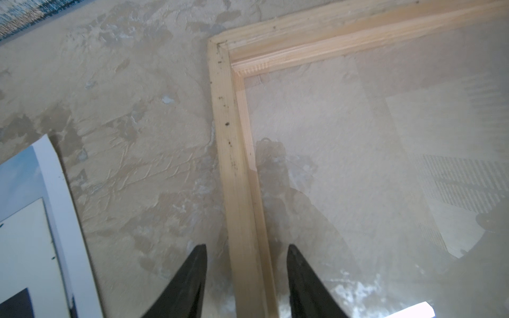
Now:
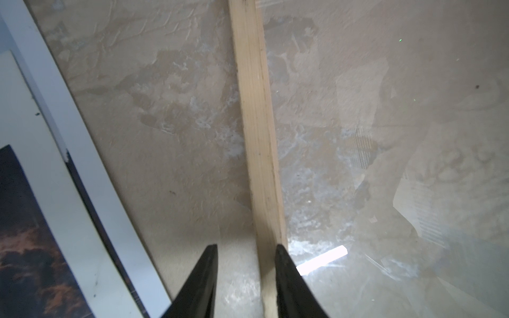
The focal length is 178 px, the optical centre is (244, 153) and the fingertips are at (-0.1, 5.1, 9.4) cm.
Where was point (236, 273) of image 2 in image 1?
out of view
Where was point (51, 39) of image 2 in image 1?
[73, 185]
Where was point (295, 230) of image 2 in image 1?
out of view
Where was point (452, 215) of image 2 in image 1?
out of view
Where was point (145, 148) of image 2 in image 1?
[142, 295]
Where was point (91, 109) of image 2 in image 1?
[98, 251]
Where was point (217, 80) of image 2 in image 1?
[214, 222]
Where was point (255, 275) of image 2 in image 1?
out of view
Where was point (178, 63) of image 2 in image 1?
[177, 205]
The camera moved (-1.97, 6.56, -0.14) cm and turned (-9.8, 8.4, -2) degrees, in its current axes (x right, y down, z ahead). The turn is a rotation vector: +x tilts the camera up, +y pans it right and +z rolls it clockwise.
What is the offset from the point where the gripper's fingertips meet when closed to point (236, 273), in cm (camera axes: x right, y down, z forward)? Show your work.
Match in image 1: out of view, so can't triangulate
Depth ≈ 11.7 cm
Right of the camera ≈ -0.5 cm
Down from the camera ≈ 7.4 cm
Offset = (right, down, depth) - fingertips = (-0.5, 7.4, 11.7) - (-0.1, 5.1, 9.4) = (-0.4, 2.3, 2.3) cm
If I closed now, would that point be between the fingertips? no
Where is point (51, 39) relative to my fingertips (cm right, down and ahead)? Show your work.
Match in image 1: (73, 185)
Lens distortion: small, but non-square pixels can throw off triangulation
Depth ≈ 11.5 cm
Right of the camera ≈ -12.6 cm
Down from the camera ≈ -6.9 cm
Offset = (right, down, depth) - fingertips = (-12.6, -6.9, 11.5) - (-0.1, 5.1, 9.4) = (-12.5, -12.0, 2.1) cm
If I closed now, would that point be between the fingertips? no
